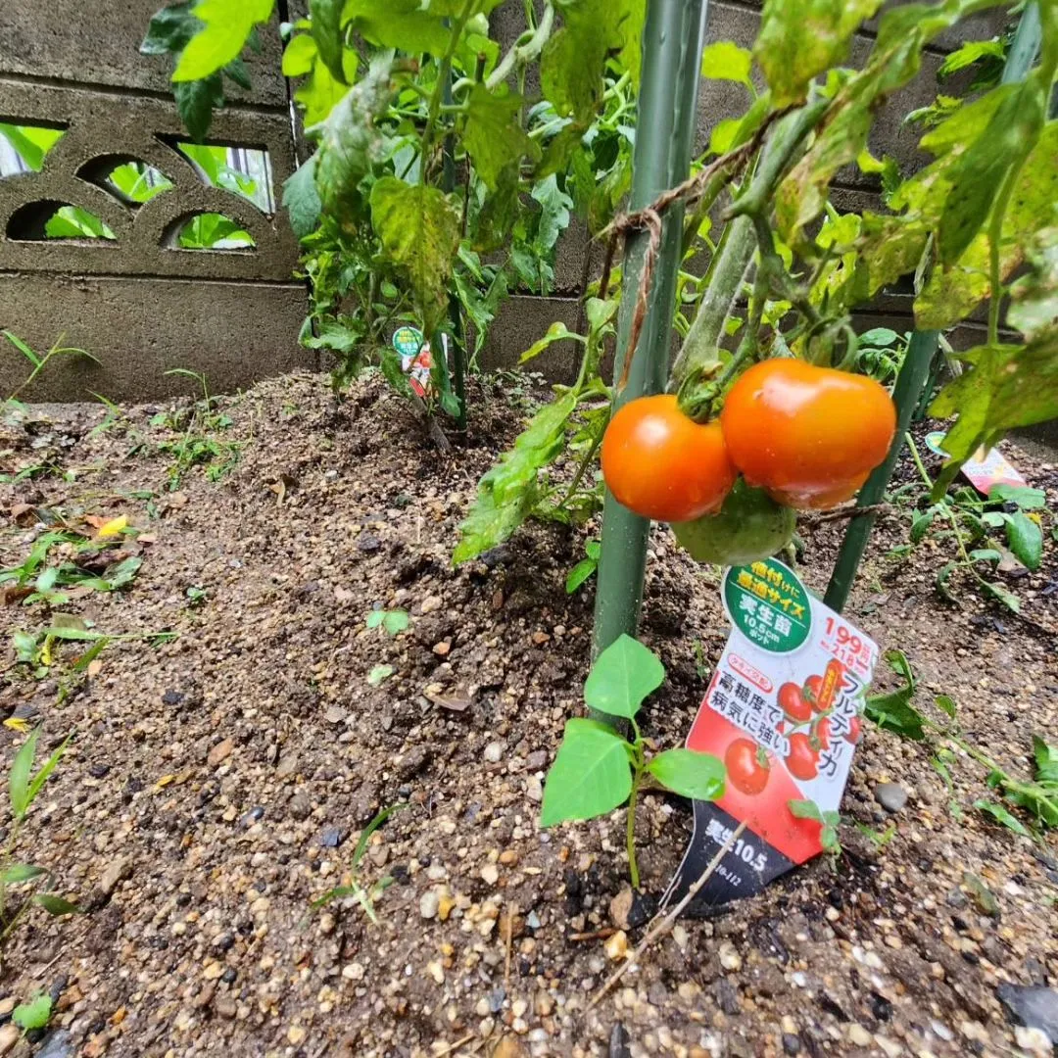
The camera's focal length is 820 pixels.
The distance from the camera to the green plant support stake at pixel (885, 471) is 33.4 centimeters.
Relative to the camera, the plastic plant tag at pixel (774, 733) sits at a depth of 35.2 centimeters.
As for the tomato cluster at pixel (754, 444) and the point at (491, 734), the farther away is the point at (491, 734).
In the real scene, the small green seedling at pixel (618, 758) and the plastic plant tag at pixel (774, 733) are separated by 9.2 centimeters, point to point.
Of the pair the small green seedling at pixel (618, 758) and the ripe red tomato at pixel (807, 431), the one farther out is the small green seedling.
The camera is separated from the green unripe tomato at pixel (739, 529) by 27.8 centimeters.
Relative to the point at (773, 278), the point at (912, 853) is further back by 12.5 centimeters.
